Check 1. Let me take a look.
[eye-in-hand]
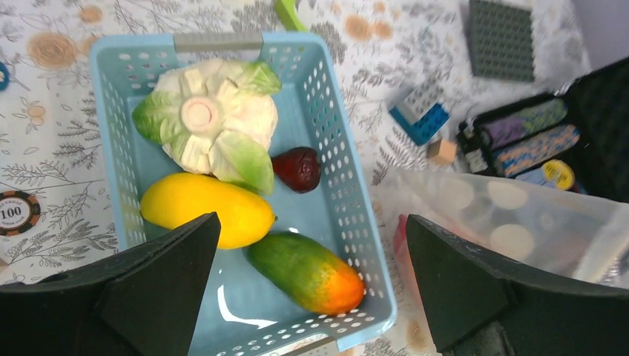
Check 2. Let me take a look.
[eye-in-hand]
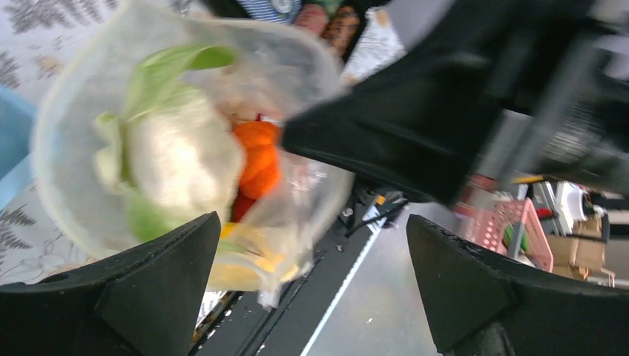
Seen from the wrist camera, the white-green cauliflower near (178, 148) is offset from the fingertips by 8 cm left.
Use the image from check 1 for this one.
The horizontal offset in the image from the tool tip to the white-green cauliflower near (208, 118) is 9 cm left.
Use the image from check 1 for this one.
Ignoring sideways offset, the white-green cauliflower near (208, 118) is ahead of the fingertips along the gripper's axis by 13 cm.
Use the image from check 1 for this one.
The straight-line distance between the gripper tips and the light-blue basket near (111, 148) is 19 cm.
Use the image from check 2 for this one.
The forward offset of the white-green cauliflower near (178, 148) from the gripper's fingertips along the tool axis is 5 cm.
